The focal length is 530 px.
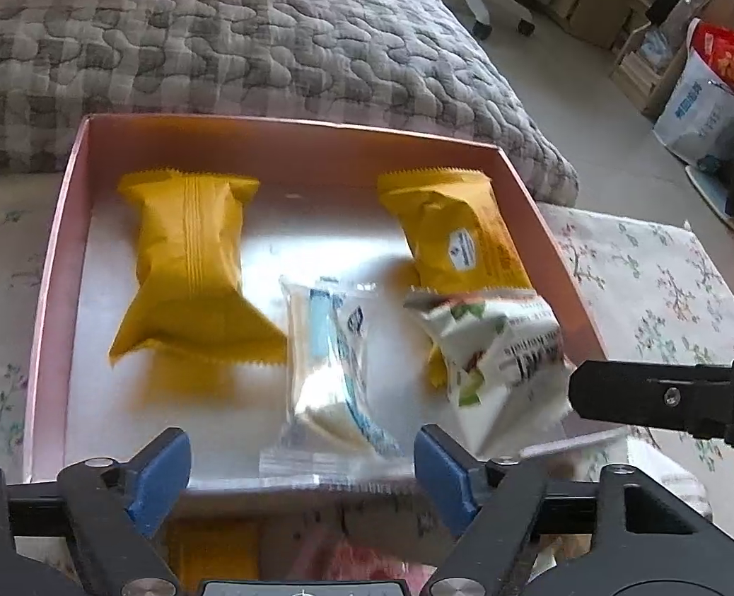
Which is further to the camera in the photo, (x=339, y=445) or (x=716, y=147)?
(x=716, y=147)

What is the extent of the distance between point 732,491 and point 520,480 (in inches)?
12.43

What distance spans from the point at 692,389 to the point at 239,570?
166 mm

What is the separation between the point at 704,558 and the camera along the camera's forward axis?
0.199 ft

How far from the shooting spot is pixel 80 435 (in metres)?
0.189

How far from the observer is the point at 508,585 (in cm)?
6.3

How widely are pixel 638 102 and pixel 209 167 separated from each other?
1.820 metres

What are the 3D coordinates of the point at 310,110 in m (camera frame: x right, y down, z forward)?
(-0.031, -0.111, 0.297)

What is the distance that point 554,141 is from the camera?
1.241m

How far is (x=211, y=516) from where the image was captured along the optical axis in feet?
0.592

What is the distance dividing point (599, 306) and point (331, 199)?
196 mm

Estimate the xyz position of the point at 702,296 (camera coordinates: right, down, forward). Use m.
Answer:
(0.307, -0.003, 0.411)

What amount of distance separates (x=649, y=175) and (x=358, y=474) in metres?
1.480

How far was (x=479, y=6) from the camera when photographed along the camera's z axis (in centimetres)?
145.8

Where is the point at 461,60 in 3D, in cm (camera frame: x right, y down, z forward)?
(7.2, -17.2, 35.4)

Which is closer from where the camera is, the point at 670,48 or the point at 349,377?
the point at 349,377

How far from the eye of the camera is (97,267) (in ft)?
0.781

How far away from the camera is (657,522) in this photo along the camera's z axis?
0.078 metres

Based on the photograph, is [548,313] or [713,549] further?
[548,313]

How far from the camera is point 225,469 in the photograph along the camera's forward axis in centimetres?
20.5

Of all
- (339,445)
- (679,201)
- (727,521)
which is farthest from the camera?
(679,201)

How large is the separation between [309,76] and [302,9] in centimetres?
6.3

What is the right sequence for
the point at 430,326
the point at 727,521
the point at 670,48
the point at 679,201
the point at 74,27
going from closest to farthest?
the point at 430,326 < the point at 74,27 < the point at 727,521 < the point at 679,201 < the point at 670,48
